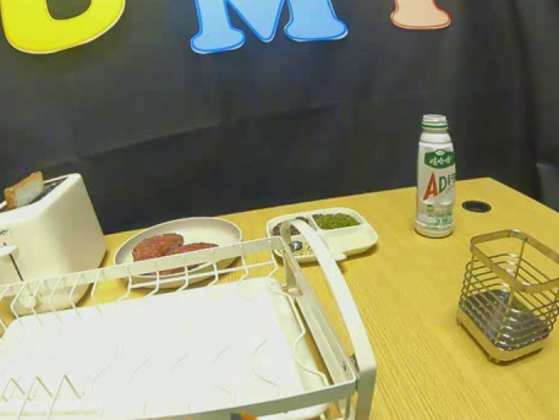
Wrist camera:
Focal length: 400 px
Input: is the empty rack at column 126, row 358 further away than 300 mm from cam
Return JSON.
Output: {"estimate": true}
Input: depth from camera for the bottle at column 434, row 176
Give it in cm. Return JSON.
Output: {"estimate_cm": 55.0}
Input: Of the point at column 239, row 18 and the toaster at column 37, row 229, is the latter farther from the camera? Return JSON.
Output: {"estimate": false}
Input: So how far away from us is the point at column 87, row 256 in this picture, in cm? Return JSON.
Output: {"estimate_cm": 54.3}
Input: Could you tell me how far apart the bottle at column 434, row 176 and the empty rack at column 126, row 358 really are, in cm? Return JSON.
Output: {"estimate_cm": 48.3}
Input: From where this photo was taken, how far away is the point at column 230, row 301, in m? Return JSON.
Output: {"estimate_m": 0.454}
